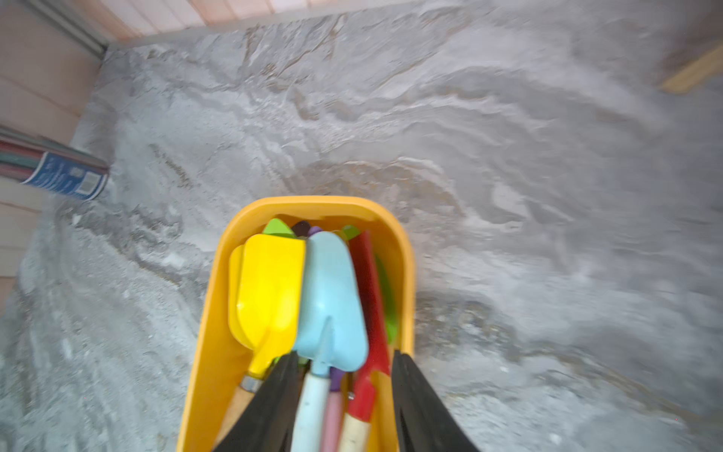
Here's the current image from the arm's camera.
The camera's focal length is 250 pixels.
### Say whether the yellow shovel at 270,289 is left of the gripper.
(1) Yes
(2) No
1

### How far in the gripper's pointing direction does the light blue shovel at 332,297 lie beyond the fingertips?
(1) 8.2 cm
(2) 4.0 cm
1

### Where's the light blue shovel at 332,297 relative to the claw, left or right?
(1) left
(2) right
1

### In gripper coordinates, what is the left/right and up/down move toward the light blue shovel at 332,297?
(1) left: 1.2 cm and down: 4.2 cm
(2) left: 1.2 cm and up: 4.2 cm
1

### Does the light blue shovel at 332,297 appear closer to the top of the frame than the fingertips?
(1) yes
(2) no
1

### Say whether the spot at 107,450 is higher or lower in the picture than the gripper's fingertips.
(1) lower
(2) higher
1

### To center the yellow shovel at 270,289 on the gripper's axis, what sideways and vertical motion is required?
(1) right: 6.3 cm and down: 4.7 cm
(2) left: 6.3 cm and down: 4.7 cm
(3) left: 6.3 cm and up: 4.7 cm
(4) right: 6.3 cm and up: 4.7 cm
2

